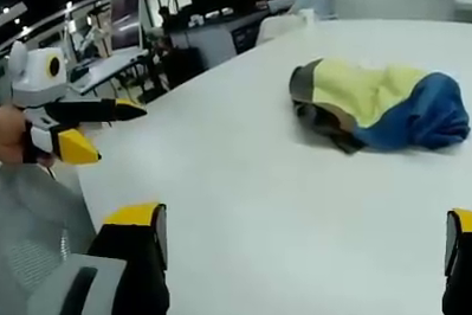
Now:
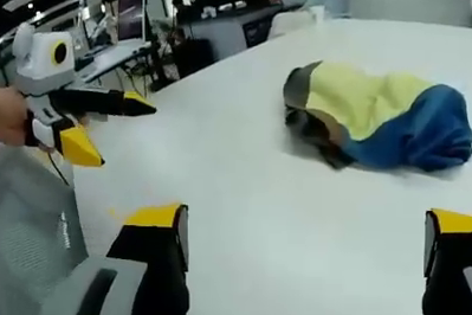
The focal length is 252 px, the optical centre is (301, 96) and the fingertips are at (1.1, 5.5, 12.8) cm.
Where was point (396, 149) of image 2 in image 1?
[403, 130]
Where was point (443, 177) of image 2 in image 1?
[445, 153]
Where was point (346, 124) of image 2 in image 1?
[353, 114]
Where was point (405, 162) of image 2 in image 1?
[411, 142]
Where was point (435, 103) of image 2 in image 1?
[433, 89]
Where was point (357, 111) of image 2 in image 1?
[362, 102]
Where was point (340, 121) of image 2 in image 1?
[347, 111]
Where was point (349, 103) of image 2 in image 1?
[353, 95]
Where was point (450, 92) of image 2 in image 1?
[445, 80]
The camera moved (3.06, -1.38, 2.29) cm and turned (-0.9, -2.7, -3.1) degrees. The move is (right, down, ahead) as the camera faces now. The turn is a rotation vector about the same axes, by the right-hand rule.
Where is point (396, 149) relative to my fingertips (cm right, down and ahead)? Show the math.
In image 1: (403, 130)
Lens distortion: small
With the camera's turn undone = (403, 130) rotated by (0.9, 2.7, 3.1) degrees = (415, 133)
Disparity in x = 415 - 396 = 19 px
Pixels from centre = 415 - 301 = 114 px
Depth = (focal length * move right - pixels from centre * move ahead) / disparity = (252 * 3.06 - 114 * 2.29) / 19 = (771.12 - 261.06) / 19 = 510.06 / 19 = 26.8 cm
Right of the camera: about 10.8 cm
Down from the camera: about 6.0 cm
From the fingertips = (right, down, depth) - fingertips = (10.8, 6.0, 26.8) - (1.1, 5.5, 12.8) = (9.7, 0.5, 14.0) cm
Between the fingers? no
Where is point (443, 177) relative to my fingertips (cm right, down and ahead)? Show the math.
In image 1: (445, 153)
Lens distortion: too large to triangulate
Depth by eye: about 24.4 cm
Right of the camera: about 16.1 cm
Down from the camera: about 9.2 cm
From the fingertips = (right, down, depth) - fingertips = (16.1, 9.2, 24.4) - (1.1, 5.5, 12.8) = (15.0, 3.7, 11.6) cm
Between the fingers? no
